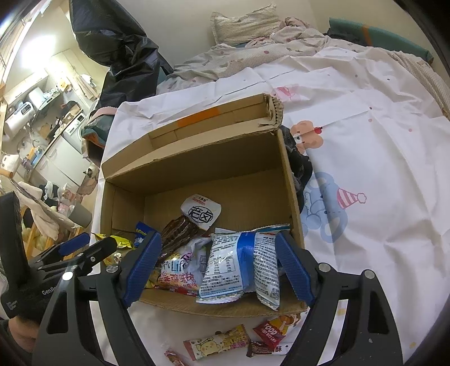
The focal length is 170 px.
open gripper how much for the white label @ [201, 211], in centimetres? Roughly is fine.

Close to 4 cm.

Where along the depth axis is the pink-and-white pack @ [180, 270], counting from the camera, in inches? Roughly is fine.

Its depth is about 8 in.

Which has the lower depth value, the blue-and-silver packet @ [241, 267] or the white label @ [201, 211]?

The blue-and-silver packet is the nearer one.

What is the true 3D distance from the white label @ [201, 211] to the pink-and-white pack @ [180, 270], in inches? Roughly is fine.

Straight line: 4 in.

